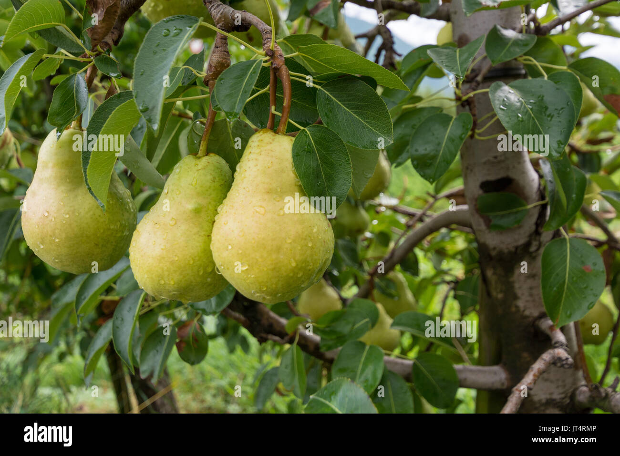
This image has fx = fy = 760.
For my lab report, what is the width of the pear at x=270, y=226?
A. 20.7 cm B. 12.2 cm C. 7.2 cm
C

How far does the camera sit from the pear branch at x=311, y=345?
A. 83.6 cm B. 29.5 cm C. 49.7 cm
A

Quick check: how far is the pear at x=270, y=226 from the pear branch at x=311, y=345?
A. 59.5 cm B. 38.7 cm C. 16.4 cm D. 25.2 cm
B

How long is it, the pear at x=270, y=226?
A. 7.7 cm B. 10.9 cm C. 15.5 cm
B

